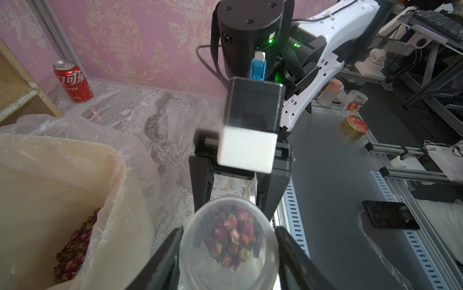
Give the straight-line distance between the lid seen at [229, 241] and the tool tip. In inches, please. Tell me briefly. From the end effector fingertips to the lid seen at [229, 241] it is 0.2 in.
